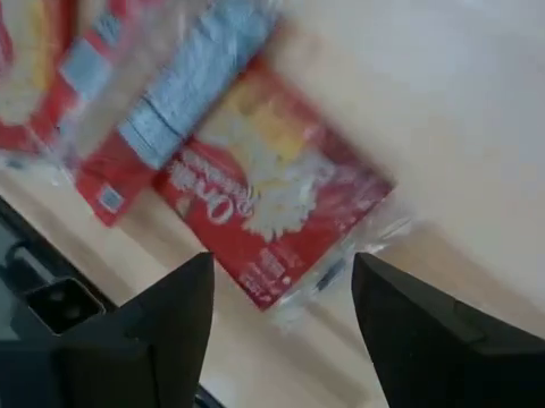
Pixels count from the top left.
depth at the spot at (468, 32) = 187 millimetres
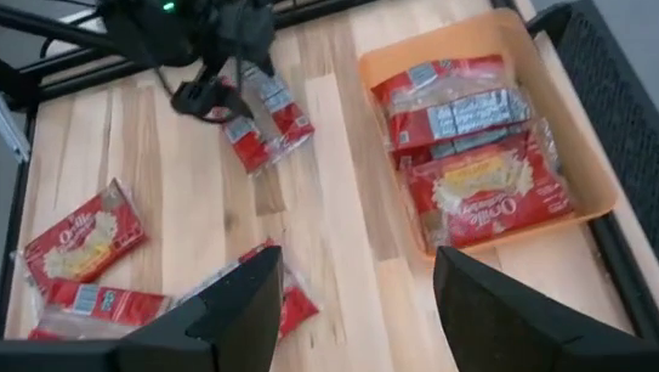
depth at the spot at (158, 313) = 452 millimetres
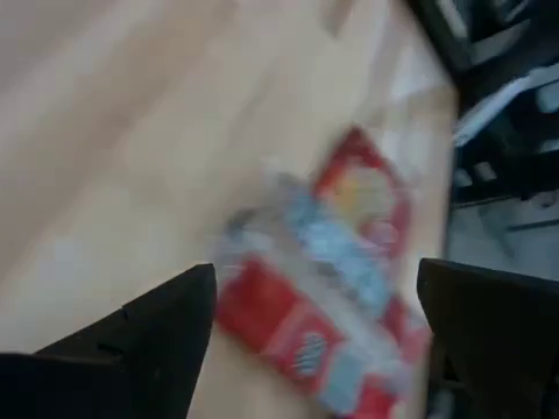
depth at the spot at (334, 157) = 321 millimetres
